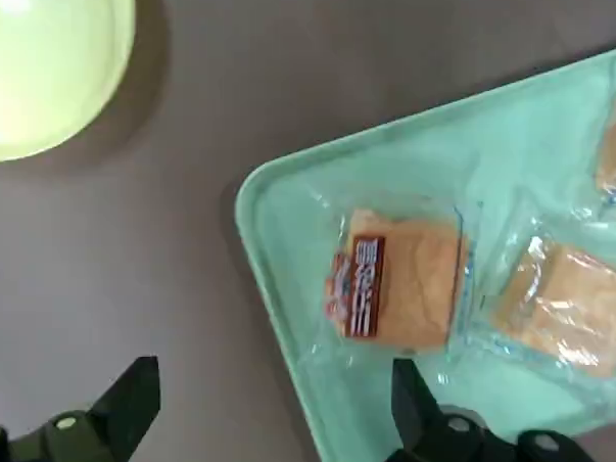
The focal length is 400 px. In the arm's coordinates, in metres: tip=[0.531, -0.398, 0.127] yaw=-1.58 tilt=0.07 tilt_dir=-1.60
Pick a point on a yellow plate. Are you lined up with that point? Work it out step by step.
Yellow plate: pixel (50, 45)
Going straight down, the gripper lands at: (277, 286)
Offset right in the image: about -0.140 m
Offset up in the image: about 0.159 m
Image right, in the arm's axes = (cos(yaw), sin(yaw)) = (cos(-1.58), sin(-1.58)) = (-0.009, -1.000)
Image up, in the arm's axes = (-sin(yaw), cos(yaw)) = (1.000, -0.009)
Move = offset right * image right + offset up * image up = -0.140 * (-0.009, -1.000) + 0.159 * (1.000, -0.009) = (0.160, 0.139) m
Goal = tip + move = (0.531, -0.398) + (0.160, 0.139) = (0.691, -0.259) m
Length of the move = sqrt(0.160^2 + 0.139^2) = 0.212 m
Lined up (within 0.02 m)? 0.212 >= 0.02, so no
